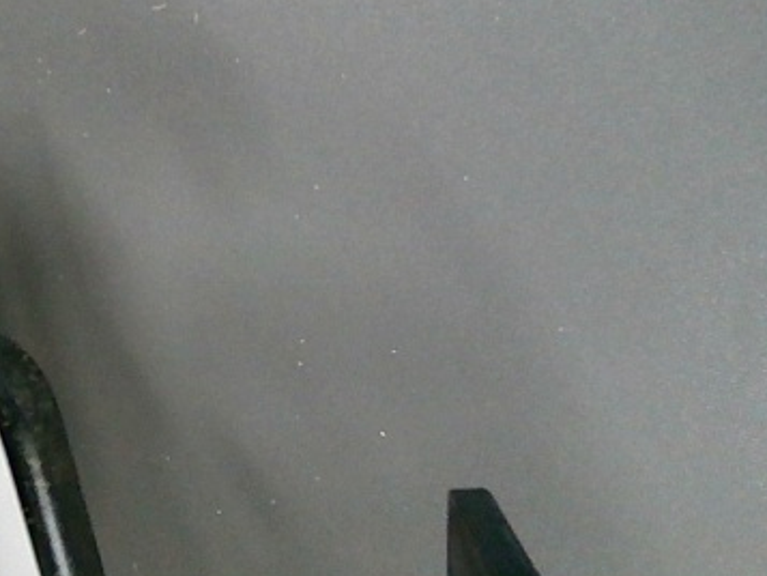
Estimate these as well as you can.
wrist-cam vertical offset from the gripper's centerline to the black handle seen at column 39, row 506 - 0.014 m up
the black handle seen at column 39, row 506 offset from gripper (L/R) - 0.030 m left
